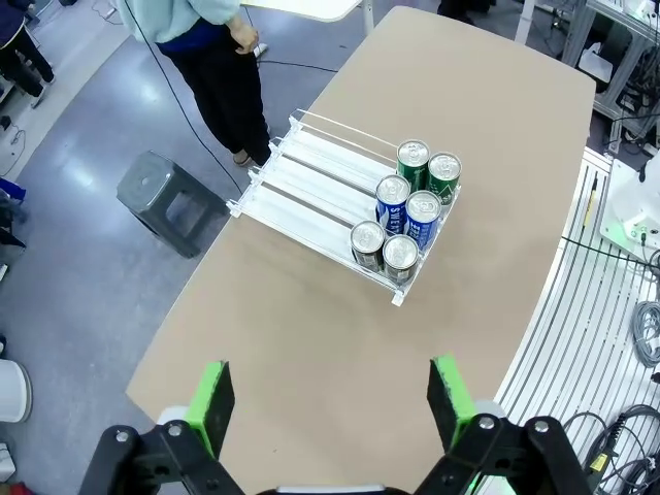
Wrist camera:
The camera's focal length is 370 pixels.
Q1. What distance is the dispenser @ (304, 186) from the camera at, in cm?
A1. 72.1

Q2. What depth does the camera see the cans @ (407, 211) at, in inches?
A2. 20.6

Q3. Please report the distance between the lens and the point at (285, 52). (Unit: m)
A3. 2.116

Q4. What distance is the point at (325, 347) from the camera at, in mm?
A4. 620

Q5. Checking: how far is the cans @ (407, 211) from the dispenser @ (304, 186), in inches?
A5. 10.5

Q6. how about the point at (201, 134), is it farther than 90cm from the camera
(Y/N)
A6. Y

